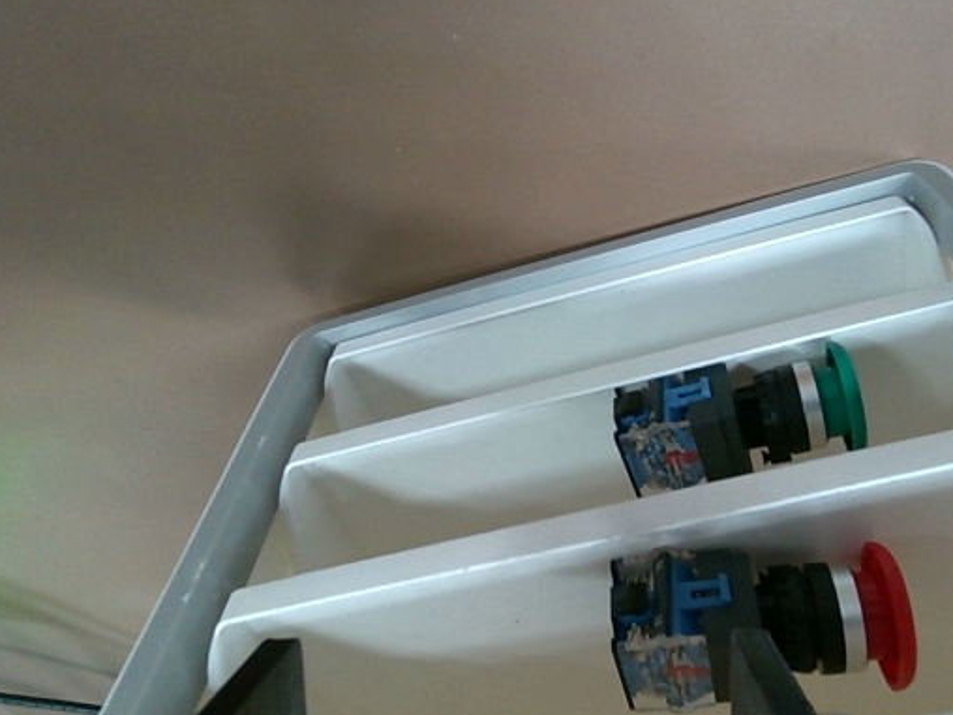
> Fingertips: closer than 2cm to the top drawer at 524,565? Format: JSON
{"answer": false}
